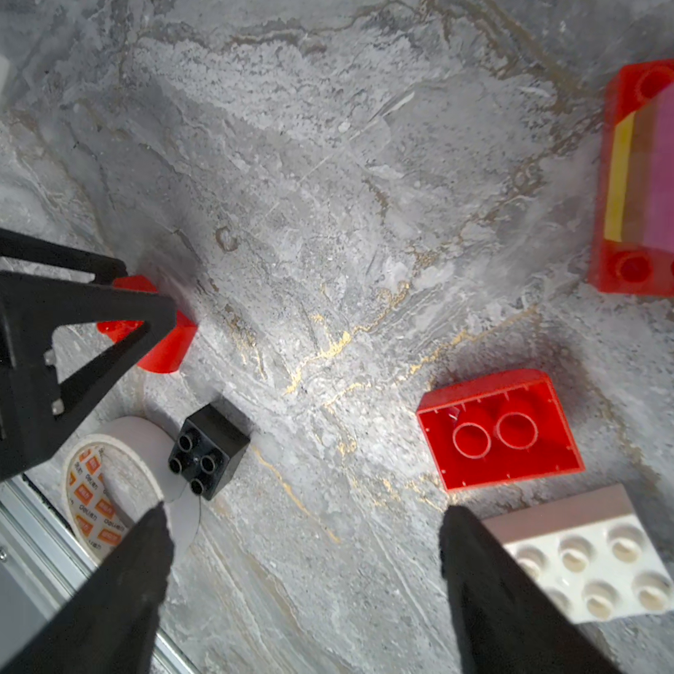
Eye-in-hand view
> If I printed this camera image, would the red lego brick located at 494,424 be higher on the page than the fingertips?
Yes.
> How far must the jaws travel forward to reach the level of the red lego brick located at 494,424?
Looking down the gripper's axis, the fingertips are behind the red lego brick located at 494,424 by 5.4cm.
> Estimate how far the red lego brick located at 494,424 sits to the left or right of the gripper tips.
To line the gripper up with the red lego brick located at 494,424, it needs to move 6.6cm to the right.
